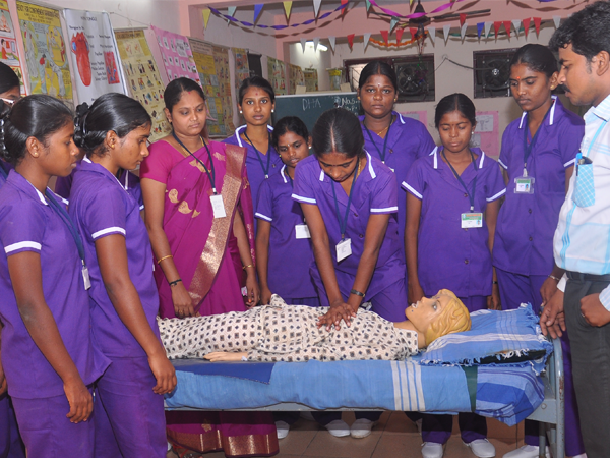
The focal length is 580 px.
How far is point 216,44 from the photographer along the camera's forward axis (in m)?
5.16

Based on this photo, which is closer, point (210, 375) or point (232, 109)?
point (210, 375)

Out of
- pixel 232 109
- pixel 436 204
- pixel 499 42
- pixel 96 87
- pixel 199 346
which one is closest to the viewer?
pixel 199 346

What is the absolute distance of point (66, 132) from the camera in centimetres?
167

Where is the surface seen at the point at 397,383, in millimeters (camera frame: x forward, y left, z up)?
(1915, -304, -508)

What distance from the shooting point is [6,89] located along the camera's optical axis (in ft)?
6.44

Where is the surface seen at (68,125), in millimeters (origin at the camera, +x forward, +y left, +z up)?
(1675, 681, 297)

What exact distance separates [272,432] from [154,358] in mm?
1084

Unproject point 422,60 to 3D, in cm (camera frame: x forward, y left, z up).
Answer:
(753, -152, 218)

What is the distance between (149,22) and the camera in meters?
4.23

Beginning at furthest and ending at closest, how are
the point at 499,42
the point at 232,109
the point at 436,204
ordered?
the point at 499,42 → the point at 232,109 → the point at 436,204

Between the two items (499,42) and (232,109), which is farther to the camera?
(499,42)

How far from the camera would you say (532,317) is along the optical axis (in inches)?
92.3

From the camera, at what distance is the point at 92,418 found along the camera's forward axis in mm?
1730

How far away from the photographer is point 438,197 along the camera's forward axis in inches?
108

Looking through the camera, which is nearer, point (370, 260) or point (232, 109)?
point (370, 260)

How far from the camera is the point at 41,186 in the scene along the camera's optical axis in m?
1.64

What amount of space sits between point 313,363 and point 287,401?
0.16 meters

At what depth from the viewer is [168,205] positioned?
100 inches

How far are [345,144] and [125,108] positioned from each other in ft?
2.90

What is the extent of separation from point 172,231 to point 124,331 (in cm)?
82

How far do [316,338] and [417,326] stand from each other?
44 centimetres

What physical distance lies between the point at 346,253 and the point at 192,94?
3.19 feet
